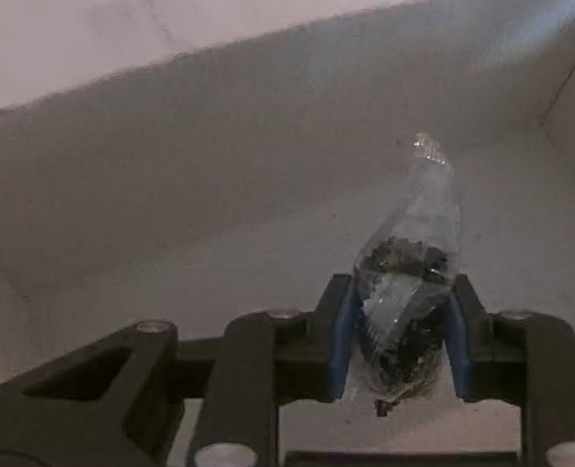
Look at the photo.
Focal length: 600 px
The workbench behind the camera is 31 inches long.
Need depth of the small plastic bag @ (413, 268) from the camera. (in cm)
12.5
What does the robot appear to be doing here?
It seems to be picking up or putting down a small clear packet with dark contents.
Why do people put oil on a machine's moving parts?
Oil reduces friction, so the parts move smoothly and wear out more slowly.
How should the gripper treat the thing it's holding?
Squeeze it gently, so the thin plastic doesn't tear and spill what's inside.
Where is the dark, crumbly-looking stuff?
Inside the clear plastic wrapping
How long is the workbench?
31 inches
